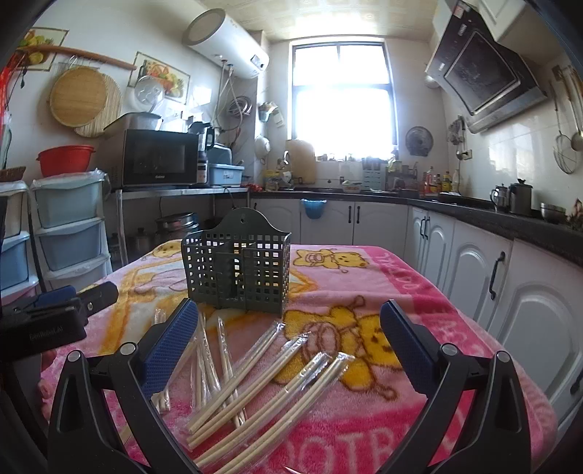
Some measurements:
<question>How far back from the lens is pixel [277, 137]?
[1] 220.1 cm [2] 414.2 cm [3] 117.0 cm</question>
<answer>1</answer>
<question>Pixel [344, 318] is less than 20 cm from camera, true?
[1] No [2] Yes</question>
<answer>1</answer>
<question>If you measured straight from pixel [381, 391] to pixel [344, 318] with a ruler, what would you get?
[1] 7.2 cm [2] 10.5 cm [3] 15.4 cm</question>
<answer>3</answer>
